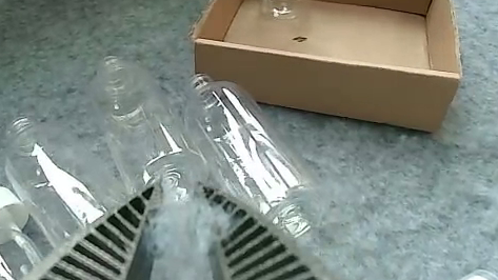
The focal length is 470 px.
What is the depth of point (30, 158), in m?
0.277
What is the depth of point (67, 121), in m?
0.300
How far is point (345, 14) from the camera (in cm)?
38.5
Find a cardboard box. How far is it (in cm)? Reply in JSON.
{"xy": [372, 53], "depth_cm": 34.5}
